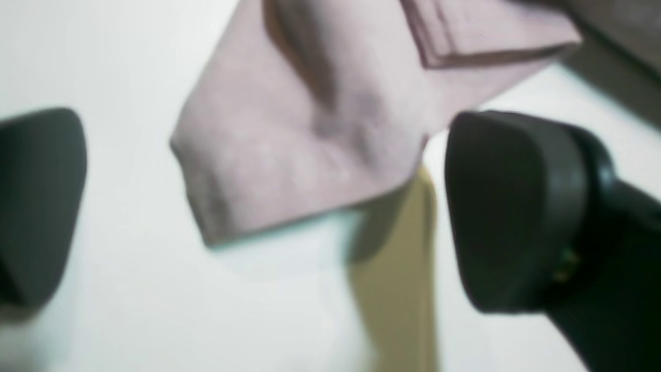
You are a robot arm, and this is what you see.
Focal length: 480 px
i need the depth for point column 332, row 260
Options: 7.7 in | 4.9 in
4.9 in
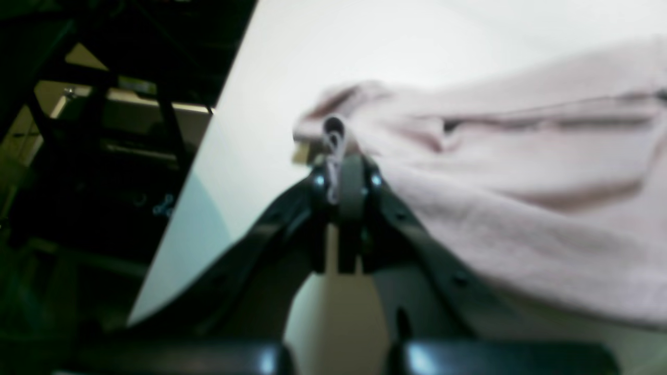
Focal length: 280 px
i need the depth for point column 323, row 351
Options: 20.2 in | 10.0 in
10.0 in
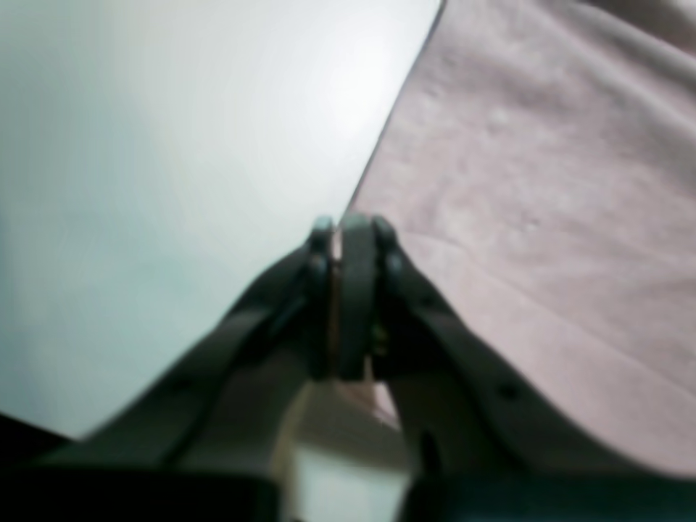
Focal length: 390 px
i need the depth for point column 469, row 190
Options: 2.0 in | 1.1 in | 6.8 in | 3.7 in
6.8 in
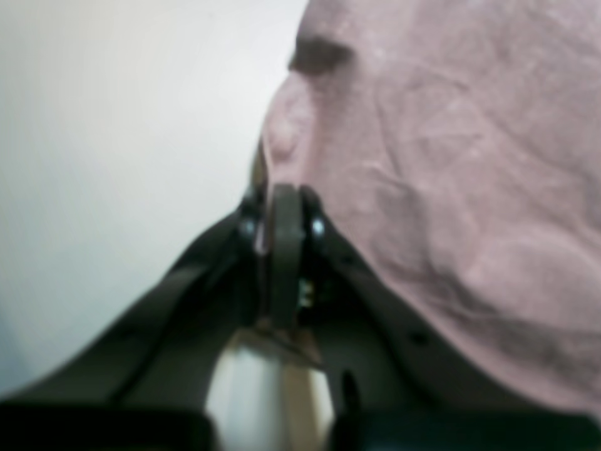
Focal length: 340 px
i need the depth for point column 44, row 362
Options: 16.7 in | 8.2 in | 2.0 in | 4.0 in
4.0 in
